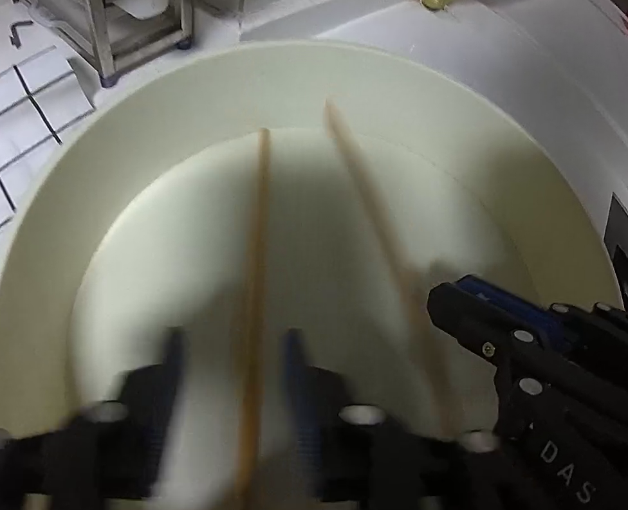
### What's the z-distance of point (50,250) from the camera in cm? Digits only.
12.3

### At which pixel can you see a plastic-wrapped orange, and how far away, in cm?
No plastic-wrapped orange in this image.

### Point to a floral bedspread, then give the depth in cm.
No floral bedspread in view.

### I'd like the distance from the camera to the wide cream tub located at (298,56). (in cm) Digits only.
17.9

